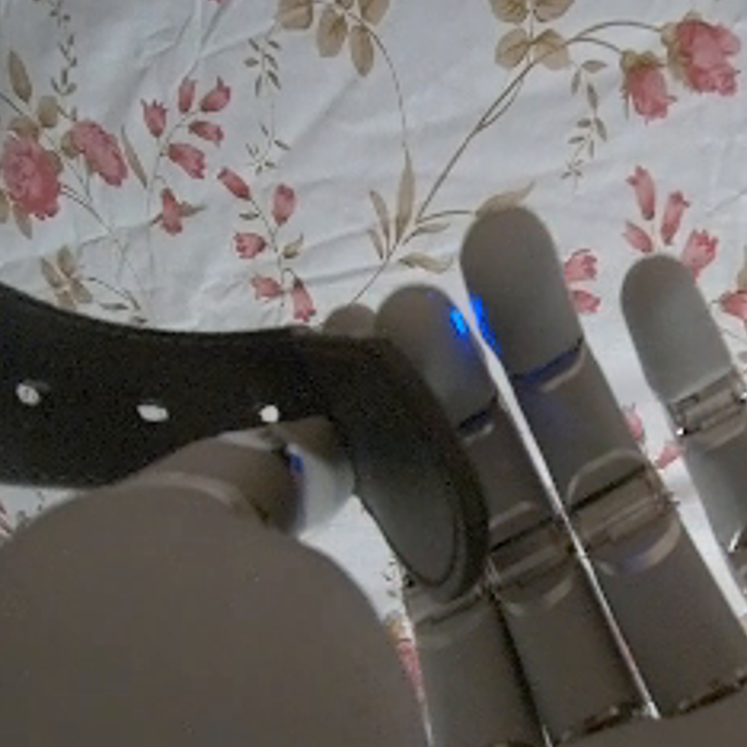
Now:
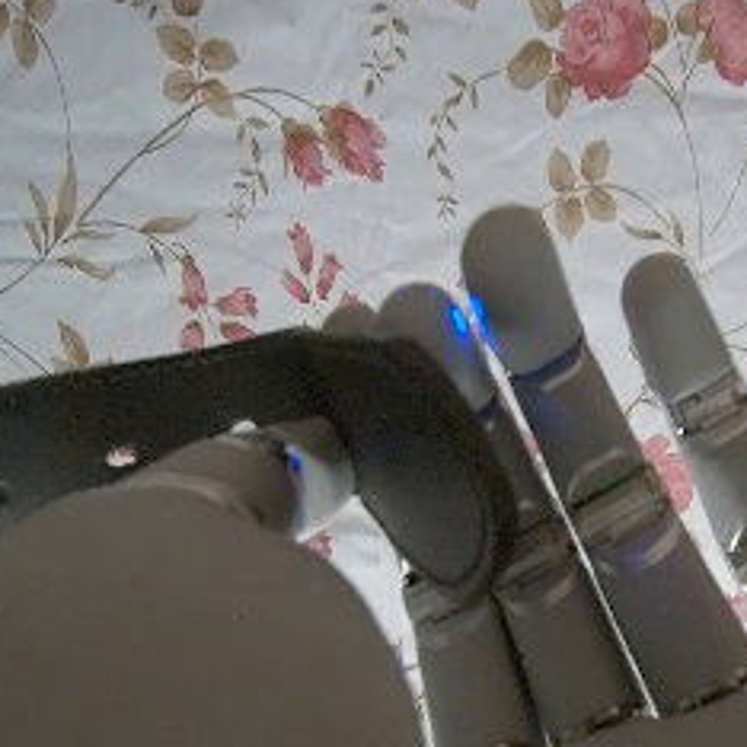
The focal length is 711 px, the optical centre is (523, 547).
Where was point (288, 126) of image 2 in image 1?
[627, 59]
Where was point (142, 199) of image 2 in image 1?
[476, 180]
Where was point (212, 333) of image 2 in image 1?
hidden
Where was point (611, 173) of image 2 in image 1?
out of view
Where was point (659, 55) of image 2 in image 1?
out of view
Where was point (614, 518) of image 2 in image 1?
moved
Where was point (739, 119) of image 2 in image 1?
out of view
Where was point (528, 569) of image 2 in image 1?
moved
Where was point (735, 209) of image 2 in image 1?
out of view
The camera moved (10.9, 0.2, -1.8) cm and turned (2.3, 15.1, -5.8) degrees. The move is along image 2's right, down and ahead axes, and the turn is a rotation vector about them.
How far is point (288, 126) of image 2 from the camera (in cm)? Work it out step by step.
Same point in image 1: (627, 59)
Lens distortion: small, but non-square pixels can throw off triangulation
Estimated depth ≈ 40.1 cm
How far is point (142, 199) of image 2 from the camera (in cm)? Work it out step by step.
Same point in image 1: (476, 180)
Lens distortion: small, but non-square pixels can throw off triangulation
Estimated depth ≈ 42.1 cm
